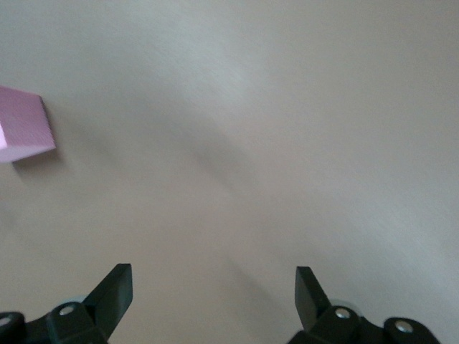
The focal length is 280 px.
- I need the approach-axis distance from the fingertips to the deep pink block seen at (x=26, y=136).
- About 11.3 cm.
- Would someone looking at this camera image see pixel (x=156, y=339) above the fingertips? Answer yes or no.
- No.
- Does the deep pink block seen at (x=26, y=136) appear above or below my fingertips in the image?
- Above.
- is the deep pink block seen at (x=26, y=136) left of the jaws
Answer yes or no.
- Yes.
